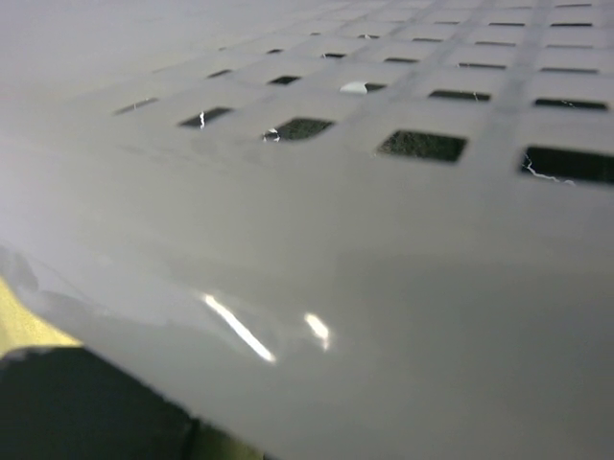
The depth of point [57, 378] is 3.4 centimeters.
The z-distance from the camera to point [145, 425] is 3.1 centimeters.
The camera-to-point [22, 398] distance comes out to 3.2 centimeters.
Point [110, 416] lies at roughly 3.0 centimeters from the camera.
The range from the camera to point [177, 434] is 3.9 centimeters.
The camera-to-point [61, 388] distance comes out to 3.3 centimeters.
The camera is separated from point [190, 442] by 4.2 centimeters.
